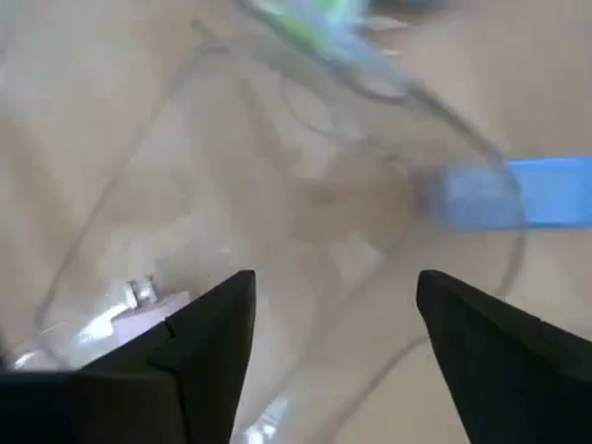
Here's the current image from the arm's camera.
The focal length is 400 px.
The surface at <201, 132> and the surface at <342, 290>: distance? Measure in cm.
11.1 centimeters.
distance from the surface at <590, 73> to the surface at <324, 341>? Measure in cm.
17.8 centimeters.
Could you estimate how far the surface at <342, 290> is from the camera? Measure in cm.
20.9 centimeters.
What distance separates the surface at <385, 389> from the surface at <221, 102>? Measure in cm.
17.4 centimeters.
